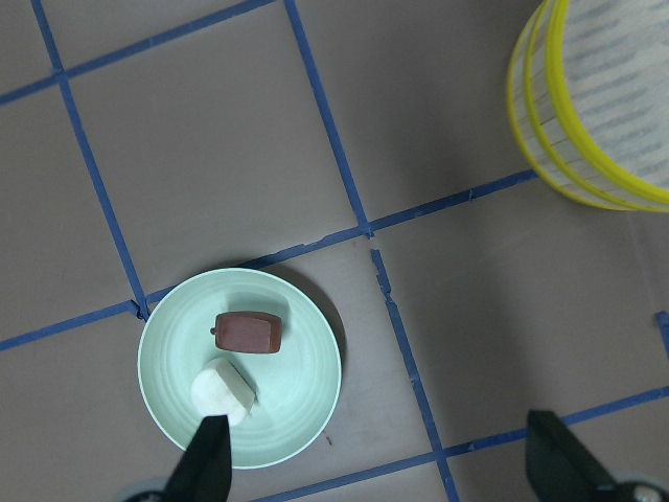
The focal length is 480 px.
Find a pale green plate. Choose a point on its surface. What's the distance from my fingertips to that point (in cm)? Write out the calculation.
Where the fingertips would meet: pixel (374, 426), depth ≈ 16.0 cm
Pale green plate: pixel (296, 381), depth ≈ 48.2 cm
Forward = object depth − fingertip depth = 48.2 − 16.0 = 32.2 cm
Right of the fingertips ≈ -5.3 cm
Down from the fingertips ≈ 7.0 cm
Total distance = √(forward² + right² + down²) = √(32.2² + (-5.3)² + 7.0²) = 33.4 cm
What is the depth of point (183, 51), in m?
0.469
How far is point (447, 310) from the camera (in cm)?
47.1
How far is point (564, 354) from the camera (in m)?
0.466
